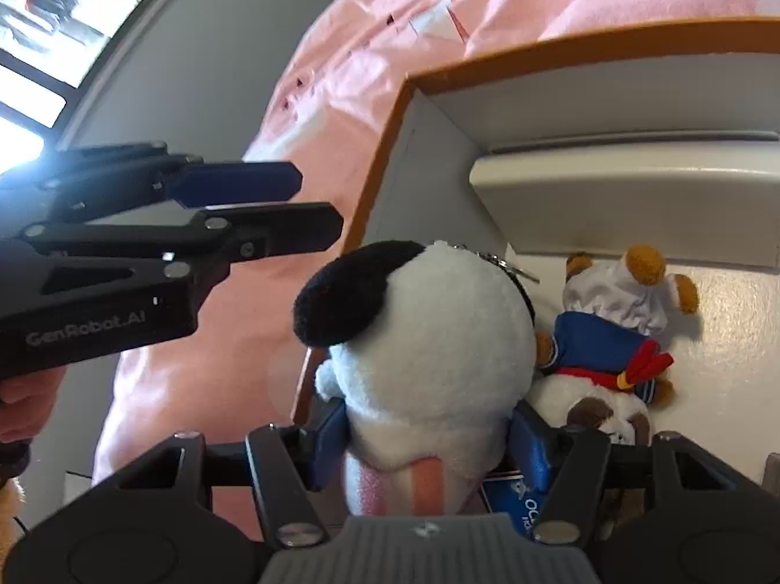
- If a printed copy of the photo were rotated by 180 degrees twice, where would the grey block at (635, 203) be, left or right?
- right
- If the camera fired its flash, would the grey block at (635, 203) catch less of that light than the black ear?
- yes
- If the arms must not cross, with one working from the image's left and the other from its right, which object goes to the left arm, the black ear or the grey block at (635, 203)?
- the black ear
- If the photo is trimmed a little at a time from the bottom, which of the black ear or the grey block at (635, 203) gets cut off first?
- the black ear
